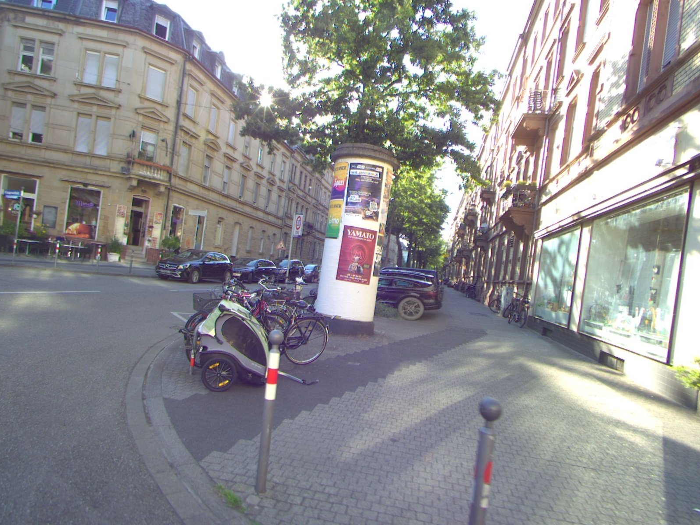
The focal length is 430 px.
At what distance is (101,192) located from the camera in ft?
78.4

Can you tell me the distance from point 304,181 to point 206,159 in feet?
71.4

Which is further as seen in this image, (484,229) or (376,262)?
(484,229)

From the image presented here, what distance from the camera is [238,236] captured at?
36423 millimetres

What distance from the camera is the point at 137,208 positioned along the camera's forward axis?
25693 millimetres

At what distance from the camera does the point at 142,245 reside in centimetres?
2549

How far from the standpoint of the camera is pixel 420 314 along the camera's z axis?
14.0m

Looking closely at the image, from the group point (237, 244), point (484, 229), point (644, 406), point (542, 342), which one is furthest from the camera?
point (237, 244)

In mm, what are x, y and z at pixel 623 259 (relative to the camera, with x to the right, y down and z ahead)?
(6574, -64, 10519)

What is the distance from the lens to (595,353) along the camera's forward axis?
31.6 ft

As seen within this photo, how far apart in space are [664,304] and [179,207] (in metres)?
25.5

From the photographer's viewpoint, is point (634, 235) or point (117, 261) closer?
point (634, 235)

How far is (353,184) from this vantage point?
979 cm

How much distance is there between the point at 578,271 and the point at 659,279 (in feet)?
7.53

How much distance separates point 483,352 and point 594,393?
9.71 feet

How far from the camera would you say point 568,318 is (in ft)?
37.2

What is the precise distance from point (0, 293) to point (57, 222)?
1695 cm

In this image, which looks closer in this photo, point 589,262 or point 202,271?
point 589,262

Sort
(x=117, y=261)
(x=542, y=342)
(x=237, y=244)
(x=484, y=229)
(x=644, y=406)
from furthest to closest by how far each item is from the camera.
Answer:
(x=237, y=244) → (x=484, y=229) → (x=117, y=261) → (x=542, y=342) → (x=644, y=406)

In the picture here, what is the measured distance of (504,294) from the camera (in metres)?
20.3

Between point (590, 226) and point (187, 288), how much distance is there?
13789 millimetres

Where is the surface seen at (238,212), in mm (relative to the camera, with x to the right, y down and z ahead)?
(-9075, -3914, 35029)

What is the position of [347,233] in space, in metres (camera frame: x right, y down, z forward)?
(-0.07, -0.62, 9.75)
